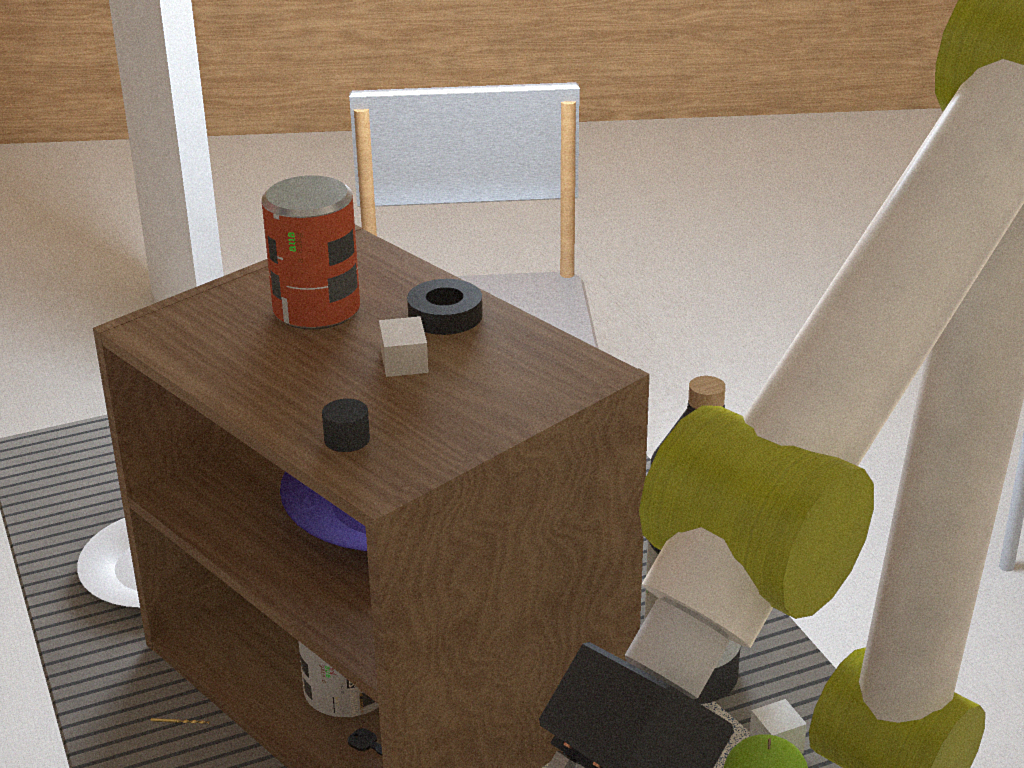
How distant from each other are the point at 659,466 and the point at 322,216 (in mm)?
486

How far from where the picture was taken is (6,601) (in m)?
3.09

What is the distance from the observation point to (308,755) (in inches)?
55.47

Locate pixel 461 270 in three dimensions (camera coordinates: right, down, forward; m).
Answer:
(-0.130, -0.292, 4.206)

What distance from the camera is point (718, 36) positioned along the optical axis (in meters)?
4.91

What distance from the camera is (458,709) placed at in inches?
50.82

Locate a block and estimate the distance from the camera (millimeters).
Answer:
(403,346), 1286 millimeters

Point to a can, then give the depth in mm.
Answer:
(311, 251), 1321 mm

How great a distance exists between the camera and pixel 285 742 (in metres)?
1.42

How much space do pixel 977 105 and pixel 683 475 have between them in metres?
0.29

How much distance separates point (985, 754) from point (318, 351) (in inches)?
70.74

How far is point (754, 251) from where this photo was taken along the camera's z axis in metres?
4.28

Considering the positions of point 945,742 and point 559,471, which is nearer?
point 945,742

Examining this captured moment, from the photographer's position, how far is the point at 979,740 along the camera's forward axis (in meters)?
1.25

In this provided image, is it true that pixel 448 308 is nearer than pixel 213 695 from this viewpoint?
Yes

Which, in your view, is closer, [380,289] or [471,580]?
[471,580]

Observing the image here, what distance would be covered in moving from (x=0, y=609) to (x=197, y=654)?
5.564ft

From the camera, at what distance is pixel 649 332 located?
154.48 inches

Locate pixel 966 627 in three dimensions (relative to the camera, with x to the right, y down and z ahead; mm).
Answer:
(327, 175, 1176)
